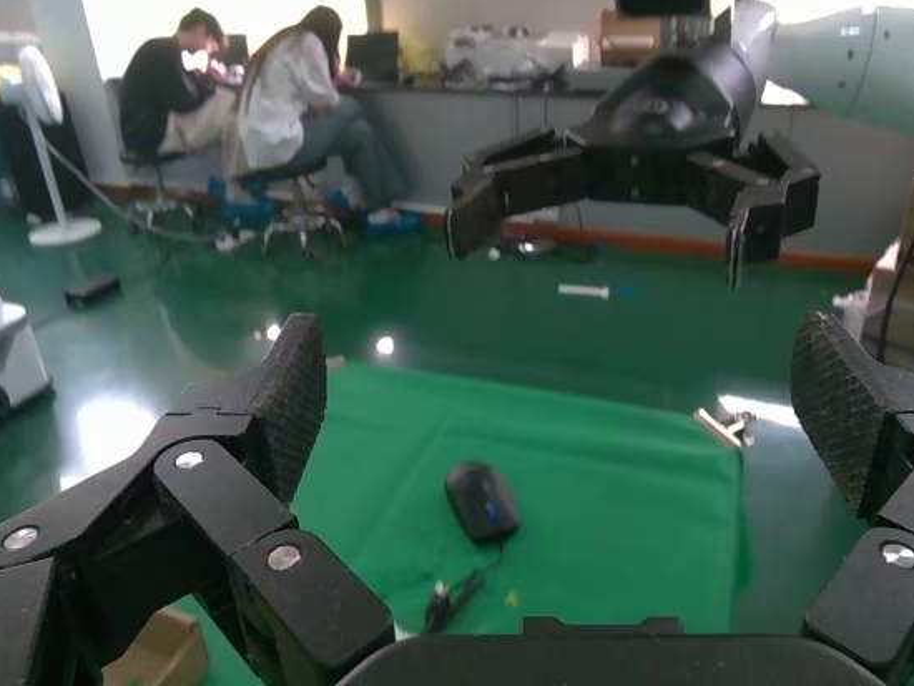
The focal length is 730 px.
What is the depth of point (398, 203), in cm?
345.1
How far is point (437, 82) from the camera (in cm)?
324.8
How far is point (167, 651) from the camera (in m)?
0.587
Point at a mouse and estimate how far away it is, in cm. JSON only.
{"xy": [484, 500], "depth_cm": 70.9}
